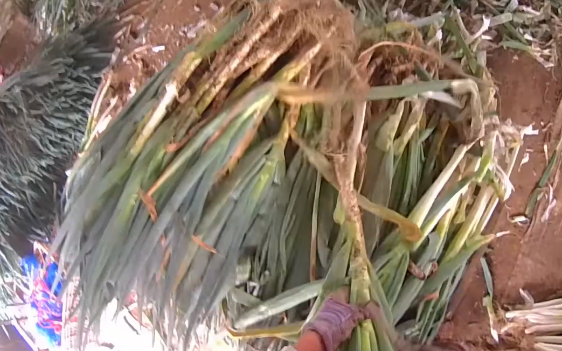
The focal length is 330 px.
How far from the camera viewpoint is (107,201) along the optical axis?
0.719 m

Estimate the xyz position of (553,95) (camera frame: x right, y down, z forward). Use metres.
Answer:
(1.255, -0.381, 1.127)

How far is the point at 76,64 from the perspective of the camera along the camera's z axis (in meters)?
1.746

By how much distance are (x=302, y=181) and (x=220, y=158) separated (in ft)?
0.609

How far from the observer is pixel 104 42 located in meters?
1.746

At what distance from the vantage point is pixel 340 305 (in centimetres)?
44.9

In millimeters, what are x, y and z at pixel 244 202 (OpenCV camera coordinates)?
(-81, 58, 724)

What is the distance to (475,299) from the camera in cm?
108.8

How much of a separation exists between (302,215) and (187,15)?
1550 millimetres

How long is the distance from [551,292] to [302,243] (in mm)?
1186

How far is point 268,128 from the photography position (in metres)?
0.749

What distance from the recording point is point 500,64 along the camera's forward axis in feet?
4.065

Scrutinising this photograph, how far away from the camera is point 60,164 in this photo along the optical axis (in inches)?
68.00

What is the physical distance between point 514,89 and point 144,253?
1.582 metres

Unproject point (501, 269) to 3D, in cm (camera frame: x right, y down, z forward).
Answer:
(87.3, 39.7, 108.4)

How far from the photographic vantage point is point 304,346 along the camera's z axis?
0.407 metres
